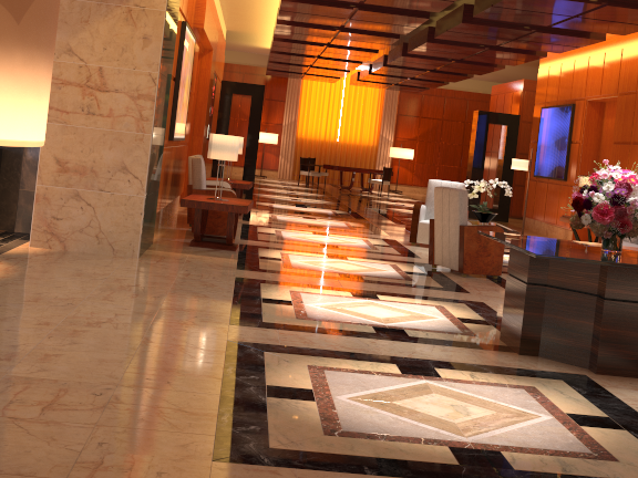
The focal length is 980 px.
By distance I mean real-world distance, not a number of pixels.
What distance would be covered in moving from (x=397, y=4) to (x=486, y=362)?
25.3 feet

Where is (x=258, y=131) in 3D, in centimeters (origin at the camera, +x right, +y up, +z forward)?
(-136, 244, 2206)

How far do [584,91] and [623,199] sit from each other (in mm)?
11560

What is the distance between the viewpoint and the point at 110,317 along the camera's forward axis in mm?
6491

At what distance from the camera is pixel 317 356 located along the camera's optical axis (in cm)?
600

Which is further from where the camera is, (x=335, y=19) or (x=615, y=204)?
(x=335, y=19)

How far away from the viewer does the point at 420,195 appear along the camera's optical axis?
108 ft

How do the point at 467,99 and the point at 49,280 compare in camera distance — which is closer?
the point at 49,280

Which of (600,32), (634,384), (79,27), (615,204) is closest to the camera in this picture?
(634,384)

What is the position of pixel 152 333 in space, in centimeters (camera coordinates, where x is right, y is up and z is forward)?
(-103, -58, 613)

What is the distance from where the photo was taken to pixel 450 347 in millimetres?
6750

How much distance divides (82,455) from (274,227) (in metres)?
10.7

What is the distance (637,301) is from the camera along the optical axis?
21.0 feet

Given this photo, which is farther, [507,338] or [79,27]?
[79,27]

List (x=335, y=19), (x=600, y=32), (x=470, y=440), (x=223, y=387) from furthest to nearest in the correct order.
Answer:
1. (x=335, y=19)
2. (x=600, y=32)
3. (x=223, y=387)
4. (x=470, y=440)

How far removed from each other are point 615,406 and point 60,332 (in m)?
3.22

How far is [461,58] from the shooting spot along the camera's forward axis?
61.8ft

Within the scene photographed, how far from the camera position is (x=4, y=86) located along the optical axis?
0.60 meters

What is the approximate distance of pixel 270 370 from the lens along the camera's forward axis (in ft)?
18.1

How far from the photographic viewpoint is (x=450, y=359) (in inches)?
251

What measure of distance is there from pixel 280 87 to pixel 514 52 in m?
17.2

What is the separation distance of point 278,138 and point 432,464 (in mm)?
29842

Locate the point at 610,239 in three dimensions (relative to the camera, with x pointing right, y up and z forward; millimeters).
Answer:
(2068, -2, 6965)
